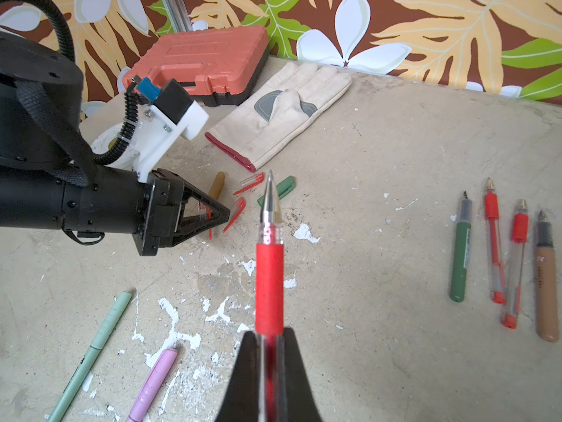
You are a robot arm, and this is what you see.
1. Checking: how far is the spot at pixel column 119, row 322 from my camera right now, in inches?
10.3
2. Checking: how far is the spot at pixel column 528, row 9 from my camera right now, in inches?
13.2
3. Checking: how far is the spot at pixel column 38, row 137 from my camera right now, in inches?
5.4
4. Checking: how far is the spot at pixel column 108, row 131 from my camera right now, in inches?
17.6
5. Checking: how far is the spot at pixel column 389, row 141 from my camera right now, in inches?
14.1
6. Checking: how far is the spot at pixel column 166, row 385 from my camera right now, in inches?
8.9
